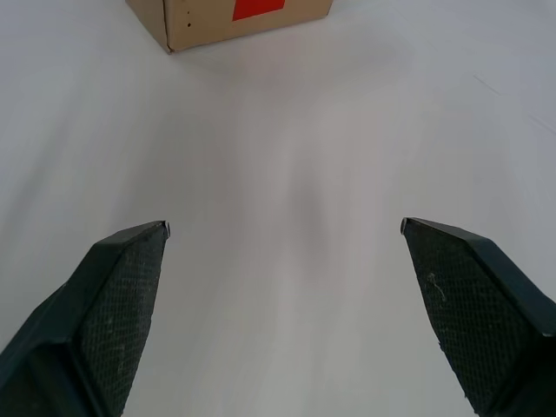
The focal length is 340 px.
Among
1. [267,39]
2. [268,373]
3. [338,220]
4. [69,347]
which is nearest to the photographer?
[69,347]

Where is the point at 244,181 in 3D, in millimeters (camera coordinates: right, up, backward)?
(-15, 15, -191)

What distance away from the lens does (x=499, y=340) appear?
62 millimetres

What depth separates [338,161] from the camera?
0.210 m

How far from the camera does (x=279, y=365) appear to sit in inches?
5.56

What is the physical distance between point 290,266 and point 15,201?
0.137 metres

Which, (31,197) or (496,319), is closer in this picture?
(496,319)

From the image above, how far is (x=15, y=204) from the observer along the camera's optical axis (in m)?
0.162

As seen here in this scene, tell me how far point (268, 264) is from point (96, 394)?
0.364 feet

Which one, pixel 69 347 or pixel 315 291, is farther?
pixel 315 291

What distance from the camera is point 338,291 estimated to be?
6.45 inches

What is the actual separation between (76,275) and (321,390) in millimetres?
112

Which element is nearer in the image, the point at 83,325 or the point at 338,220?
the point at 83,325

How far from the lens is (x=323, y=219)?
0.187 meters

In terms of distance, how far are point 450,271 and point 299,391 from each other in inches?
3.55

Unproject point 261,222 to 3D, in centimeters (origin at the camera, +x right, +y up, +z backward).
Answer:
(-0.5, -0.8, -17.9)

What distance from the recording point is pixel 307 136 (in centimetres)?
21.6

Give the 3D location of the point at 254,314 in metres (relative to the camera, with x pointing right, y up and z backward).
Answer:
(-0.008, -0.048, -0.150)

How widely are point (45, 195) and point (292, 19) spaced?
0.212m

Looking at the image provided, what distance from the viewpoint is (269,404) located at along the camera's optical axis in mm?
130

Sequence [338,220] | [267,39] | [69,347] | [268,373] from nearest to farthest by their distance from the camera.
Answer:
[69,347] → [268,373] → [338,220] → [267,39]

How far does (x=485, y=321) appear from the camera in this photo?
0.065 meters

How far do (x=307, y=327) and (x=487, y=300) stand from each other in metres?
0.099
